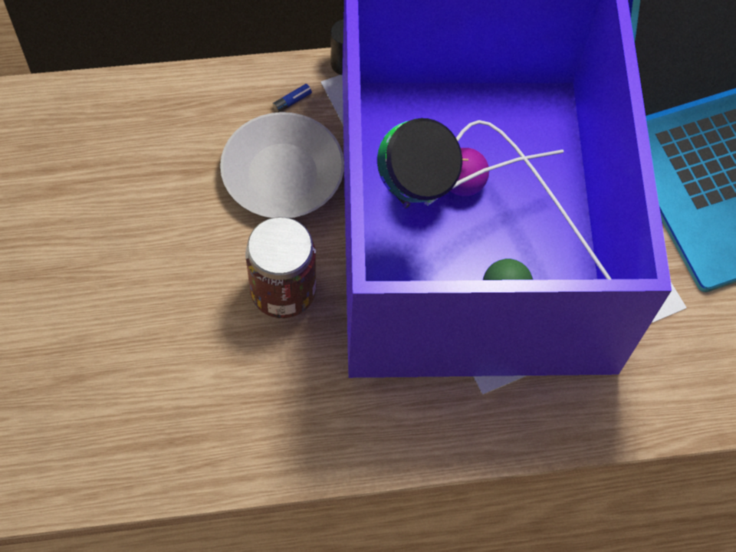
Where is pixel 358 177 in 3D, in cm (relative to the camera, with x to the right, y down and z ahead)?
(-0.9, -9.6, 114.2)

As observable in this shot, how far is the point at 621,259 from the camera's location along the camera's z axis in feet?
4.060

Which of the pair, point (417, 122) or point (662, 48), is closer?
point (417, 122)

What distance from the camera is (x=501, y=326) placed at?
3.835 ft

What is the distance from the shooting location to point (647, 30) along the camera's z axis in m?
1.324

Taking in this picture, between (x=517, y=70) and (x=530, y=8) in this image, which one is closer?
(x=530, y=8)

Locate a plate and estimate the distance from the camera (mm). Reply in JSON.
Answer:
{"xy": [282, 165], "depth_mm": 1399}

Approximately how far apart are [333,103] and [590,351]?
0.453 meters

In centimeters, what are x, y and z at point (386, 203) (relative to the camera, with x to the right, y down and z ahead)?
(2.2, -8.5, 138.0)

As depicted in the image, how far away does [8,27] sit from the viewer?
8.488 ft

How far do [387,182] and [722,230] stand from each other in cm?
43.2

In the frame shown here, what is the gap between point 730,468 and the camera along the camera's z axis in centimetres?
220.4

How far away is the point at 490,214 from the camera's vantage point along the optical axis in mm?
1378

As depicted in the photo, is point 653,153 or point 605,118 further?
point 653,153

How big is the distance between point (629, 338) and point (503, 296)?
0.590ft

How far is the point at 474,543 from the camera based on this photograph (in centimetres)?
212.6

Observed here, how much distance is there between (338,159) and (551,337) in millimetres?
354

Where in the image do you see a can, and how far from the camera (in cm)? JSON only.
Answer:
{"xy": [419, 160], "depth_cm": 119.5}

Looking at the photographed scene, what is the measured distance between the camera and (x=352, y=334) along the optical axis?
3.860 feet
